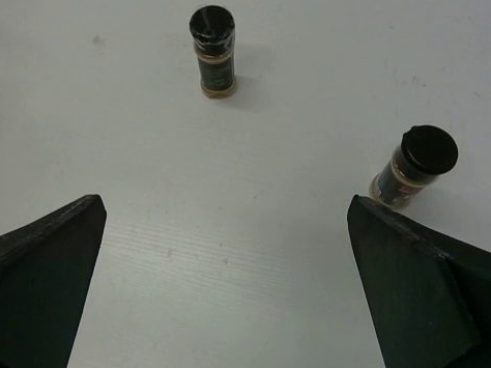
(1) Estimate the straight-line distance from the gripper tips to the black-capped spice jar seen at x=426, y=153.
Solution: Roughly 214 millimetres.
